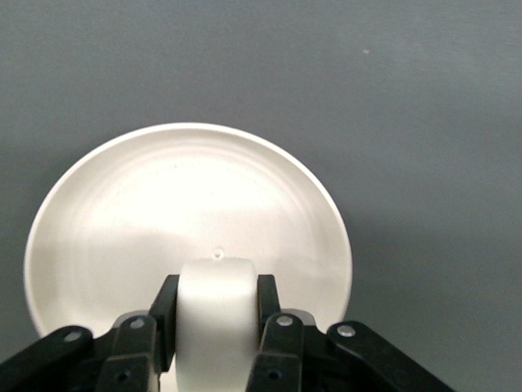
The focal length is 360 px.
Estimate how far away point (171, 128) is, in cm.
20.4
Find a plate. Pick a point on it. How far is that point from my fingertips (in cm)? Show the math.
Where the fingertips would meet: at (221, 310), depth ≈ 16.4 cm
Plate: at (172, 194), depth ≈ 22.8 cm
Ahead = object depth − fingertip depth = 22.8 − 16.4 = 6.4 cm
Right of the fingertips ≈ -3.5 cm
Down from the fingertips ≈ -5.0 cm
Distance = √(ahead² + right² + down²) = √(6.4² + (-3.5)² + (-5.0)²) = 8.8 cm
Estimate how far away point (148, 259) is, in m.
0.237
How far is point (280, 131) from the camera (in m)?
0.230
